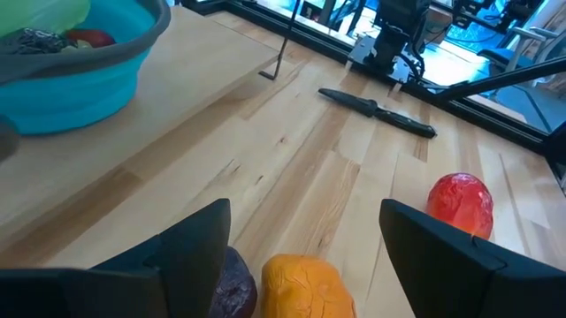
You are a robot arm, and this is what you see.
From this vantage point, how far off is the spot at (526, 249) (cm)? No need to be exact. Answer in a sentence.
The photo places the spot at (526, 249) at a depth of 34 cm.

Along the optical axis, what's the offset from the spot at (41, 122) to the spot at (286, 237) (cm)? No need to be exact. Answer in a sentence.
Subtracting the depth of the spot at (41, 122) from that of the spot at (286, 237) gives 7 cm.

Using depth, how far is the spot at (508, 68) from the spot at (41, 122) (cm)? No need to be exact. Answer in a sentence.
As the crow flies, the spot at (508, 68) to the spot at (41, 122) is 316 cm.

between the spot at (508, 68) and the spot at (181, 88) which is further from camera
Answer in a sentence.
Of the two, the spot at (508, 68) and the spot at (181, 88), the farther is the spot at (508, 68).

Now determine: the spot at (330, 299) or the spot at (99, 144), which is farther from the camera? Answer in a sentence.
Of the spot at (330, 299) and the spot at (99, 144), the one farther from the camera is the spot at (99, 144).

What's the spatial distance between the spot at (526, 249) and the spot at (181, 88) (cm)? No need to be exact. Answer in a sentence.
The spot at (526, 249) and the spot at (181, 88) sit about 44 cm from each other.

